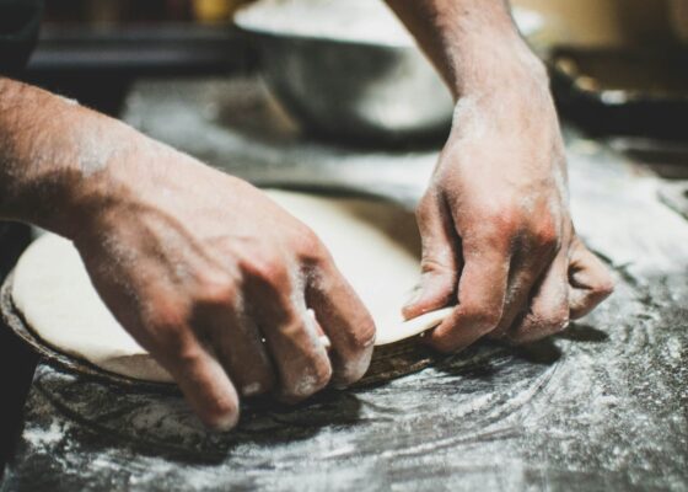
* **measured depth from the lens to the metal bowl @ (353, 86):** 905 millimeters
